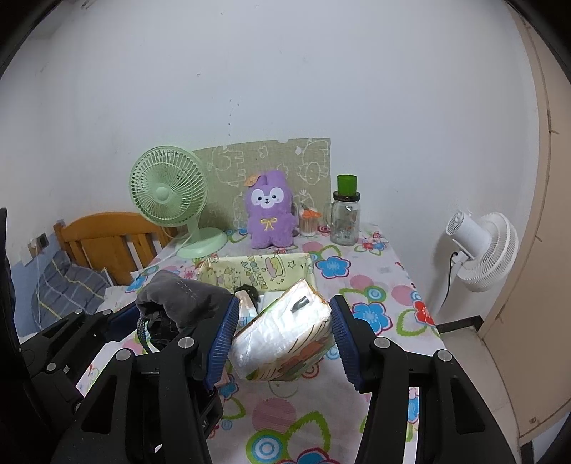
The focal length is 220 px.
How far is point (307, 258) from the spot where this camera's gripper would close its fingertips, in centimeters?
25.3

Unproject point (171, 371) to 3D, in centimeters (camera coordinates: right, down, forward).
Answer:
(-3.8, 4.3, 5.8)

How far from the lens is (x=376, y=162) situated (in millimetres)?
606

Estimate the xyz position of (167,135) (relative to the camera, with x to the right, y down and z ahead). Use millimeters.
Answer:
(-387, -365, 594)

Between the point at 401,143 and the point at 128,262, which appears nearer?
the point at 401,143

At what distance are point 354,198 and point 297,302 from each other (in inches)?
18.96

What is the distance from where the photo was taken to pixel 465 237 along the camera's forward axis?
51.0 cm

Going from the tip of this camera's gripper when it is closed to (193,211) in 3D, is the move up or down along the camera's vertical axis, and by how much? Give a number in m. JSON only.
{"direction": "up", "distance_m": 0.121}

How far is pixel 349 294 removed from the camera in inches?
16.75

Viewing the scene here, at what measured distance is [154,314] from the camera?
0.12m

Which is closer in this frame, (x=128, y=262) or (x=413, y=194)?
(x=413, y=194)

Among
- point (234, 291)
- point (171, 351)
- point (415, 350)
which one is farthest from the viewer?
point (234, 291)

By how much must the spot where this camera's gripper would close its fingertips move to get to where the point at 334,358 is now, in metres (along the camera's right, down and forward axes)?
(0.076, 0.139, 0.172)

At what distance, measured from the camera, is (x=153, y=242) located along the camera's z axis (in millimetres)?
793

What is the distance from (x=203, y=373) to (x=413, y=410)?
0.30 meters

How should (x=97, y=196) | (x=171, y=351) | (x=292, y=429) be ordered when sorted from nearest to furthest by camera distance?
(x=171, y=351) < (x=292, y=429) < (x=97, y=196)

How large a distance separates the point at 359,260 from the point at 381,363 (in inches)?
19.11

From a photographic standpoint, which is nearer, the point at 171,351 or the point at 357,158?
the point at 171,351

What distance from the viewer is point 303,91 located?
1.706ft

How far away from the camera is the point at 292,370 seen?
0.348 feet

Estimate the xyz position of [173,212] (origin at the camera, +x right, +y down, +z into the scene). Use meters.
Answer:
(-0.272, -0.078, 0.493)

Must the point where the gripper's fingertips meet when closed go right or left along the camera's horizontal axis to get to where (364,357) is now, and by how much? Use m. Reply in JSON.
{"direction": "right", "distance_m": 0.028}

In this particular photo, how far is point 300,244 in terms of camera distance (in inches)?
24.25

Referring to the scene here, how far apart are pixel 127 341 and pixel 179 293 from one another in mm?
368

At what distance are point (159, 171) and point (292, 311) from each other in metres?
0.49

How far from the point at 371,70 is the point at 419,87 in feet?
0.55

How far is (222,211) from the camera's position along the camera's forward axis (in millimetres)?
721
